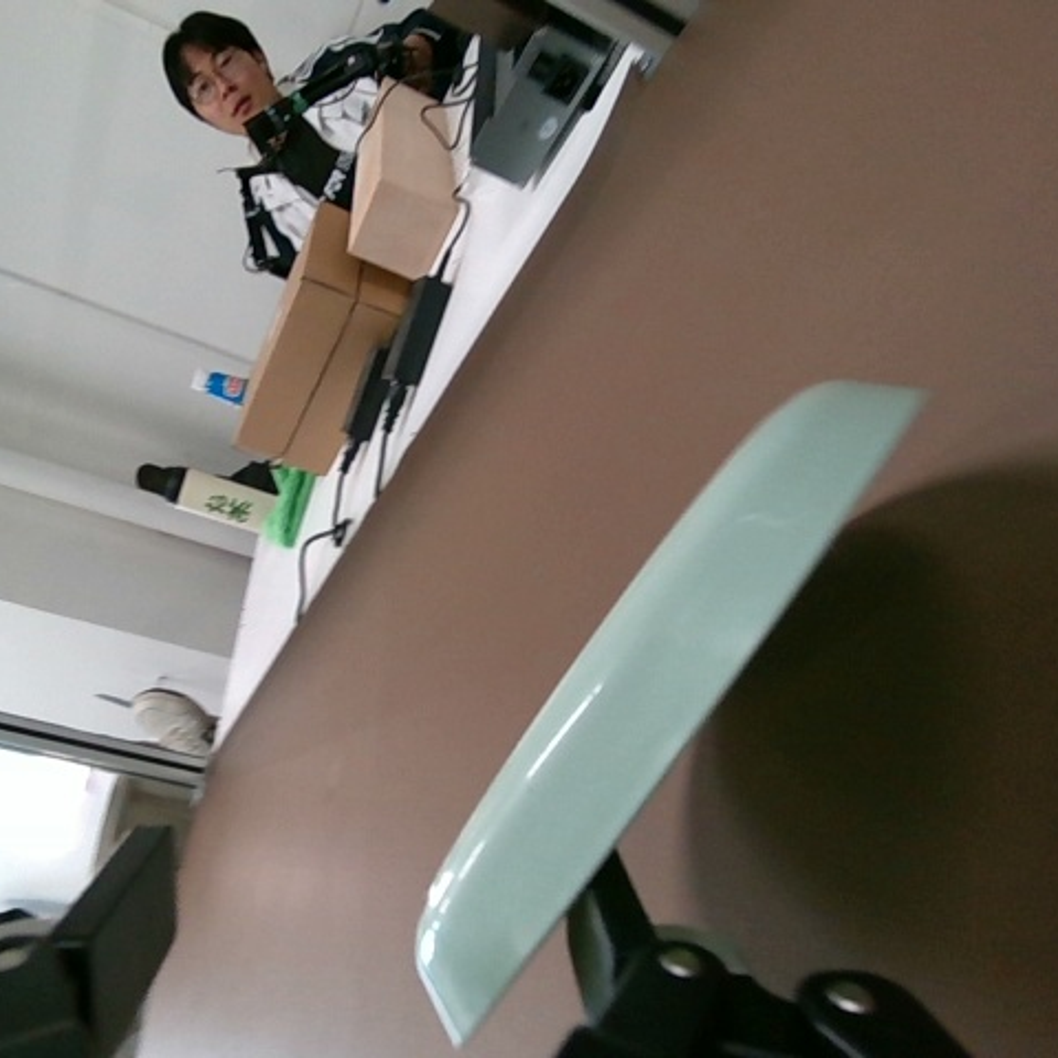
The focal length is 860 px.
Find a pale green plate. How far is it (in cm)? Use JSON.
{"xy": [713, 589], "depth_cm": 15.7}
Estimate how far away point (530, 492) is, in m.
0.491
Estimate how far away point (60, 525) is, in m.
2.816
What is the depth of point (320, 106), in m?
1.639
